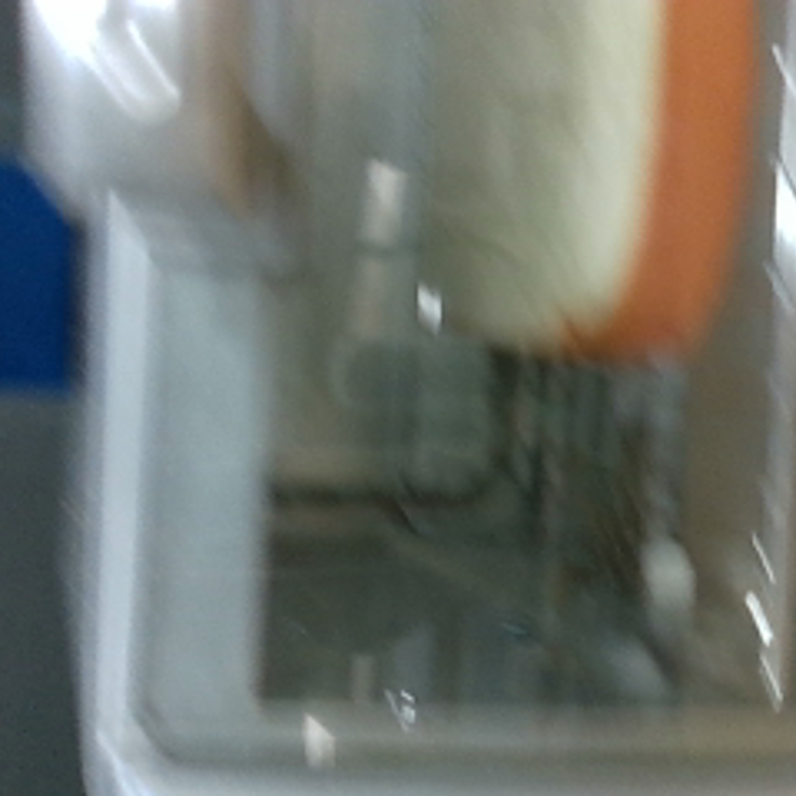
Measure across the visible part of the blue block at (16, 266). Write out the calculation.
Real span: about 5.0 cm
Edge pixels: (16, 167), (16, 386)
Span in pixels = 386 - 167 = 219 px
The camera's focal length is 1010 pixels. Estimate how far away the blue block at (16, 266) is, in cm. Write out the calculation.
Distance = focal length * real span / span in pixels = 1010 * 5.0 / 219 = 23.1 cm
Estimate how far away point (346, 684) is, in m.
0.177
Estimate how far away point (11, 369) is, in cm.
23.0
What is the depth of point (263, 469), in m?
0.165
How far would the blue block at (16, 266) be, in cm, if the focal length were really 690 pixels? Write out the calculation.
Distance = focal length * real span / span in pixels = 690 * 5.0 / 219 = 15.8 cm
